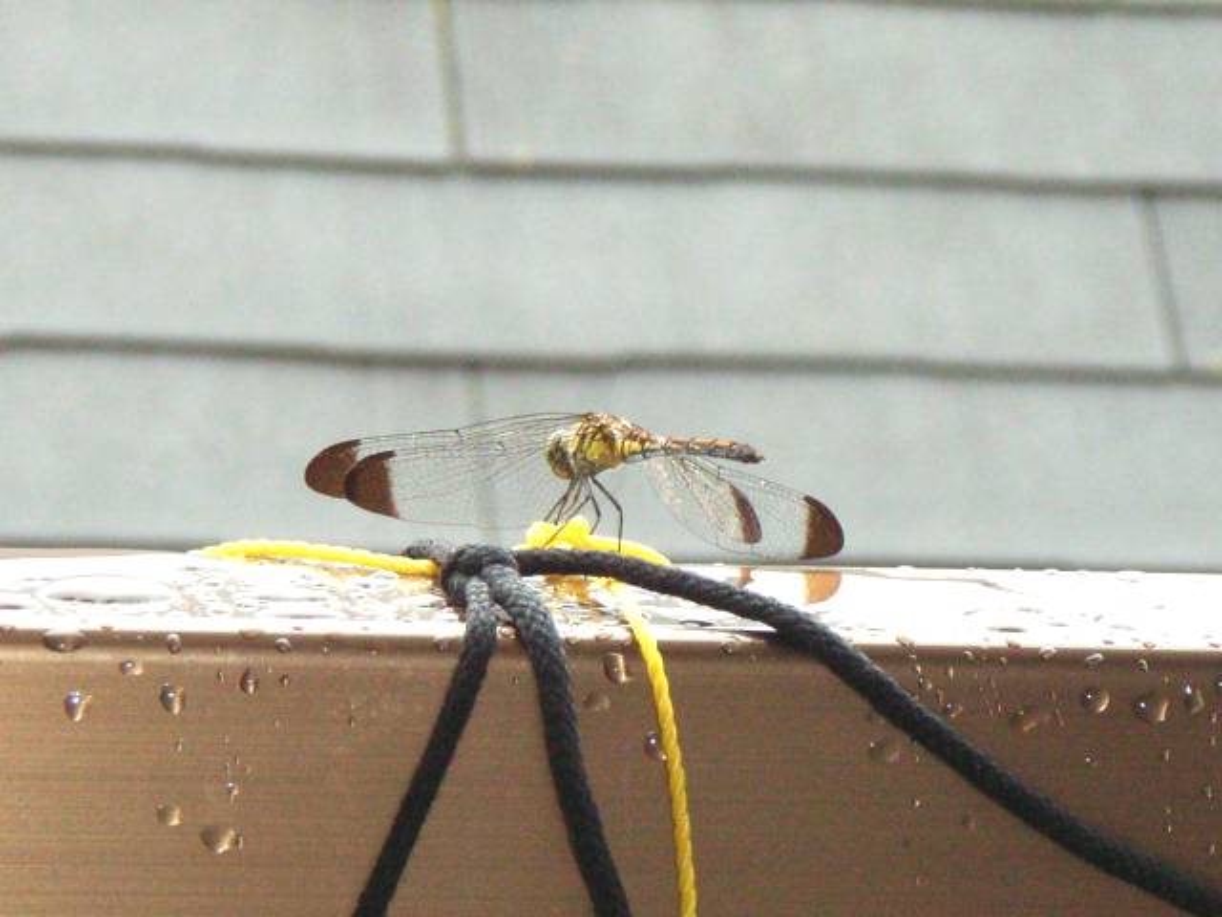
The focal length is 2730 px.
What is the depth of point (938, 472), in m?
0.379
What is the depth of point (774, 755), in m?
0.183
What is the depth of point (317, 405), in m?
0.368
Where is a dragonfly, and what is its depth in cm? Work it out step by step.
Pixel: (573, 482)
Endpoints: (314, 459), (837, 520)
Span in pixels = sqrt((837 - 314)^2 + (520 - 459)^2) = 527 px
True span ≈ 6.2 cm
Depth = focal length * true span / span in pixels = 2730 * 6.2 / 527 = 32.1 cm
